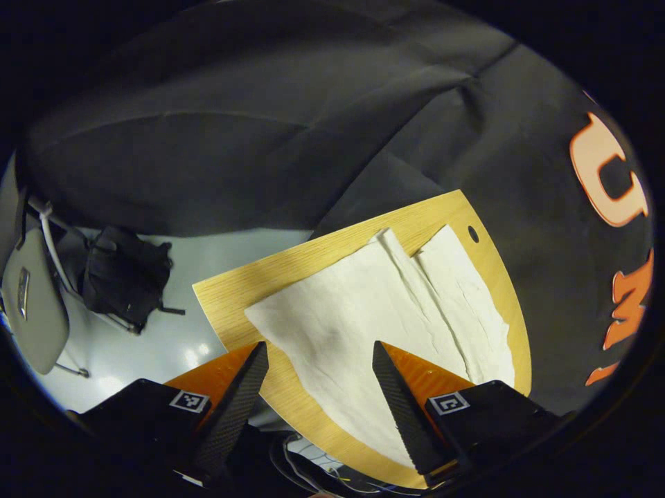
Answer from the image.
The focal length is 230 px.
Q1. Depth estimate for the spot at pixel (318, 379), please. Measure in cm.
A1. ~19.7 cm

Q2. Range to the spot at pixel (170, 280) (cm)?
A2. ~75.0 cm

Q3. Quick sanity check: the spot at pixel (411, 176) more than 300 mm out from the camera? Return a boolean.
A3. true

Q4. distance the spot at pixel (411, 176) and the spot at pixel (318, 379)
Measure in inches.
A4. ~26.5 in

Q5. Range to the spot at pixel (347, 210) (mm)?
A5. ~800 mm

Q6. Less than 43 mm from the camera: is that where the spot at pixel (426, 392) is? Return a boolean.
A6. false

